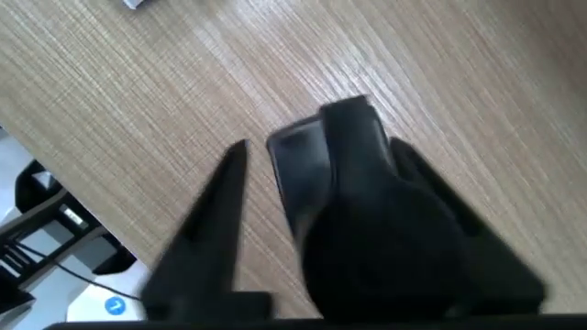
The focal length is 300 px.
Input: From where this photo was taken, how far away is the spot at (x=130, y=53)? Measure in cm. Roughly is fine.
Output: 18
Input: depth from camera for the spot at (x=523, y=225)
Measure in cm. Roughly is fine.
Output: 20
Input: distance the spot at (x=338, y=25) and the spot at (x=130, y=53)
Measure in cm. Roughly is fine.
Output: 13
Input: What's the camera depth reading for the spot at (x=338, y=25)? Measure in cm. Roughly is fine.
Output: 18
Input: Does the spot at (x=193, y=34) sit beyond the 30 cm mark from the camera? (yes/no)
Output: No.
Input: I need the actual distance from the spot at (x=27, y=60) to the spot at (x=193, y=34), not the on-screen one. Measure in cm. Roughly is fine.
Output: 10
Input: I'd like the distance from the camera to the spot at (x=138, y=149). Measure in cm. Roughly is fine.
Output: 18
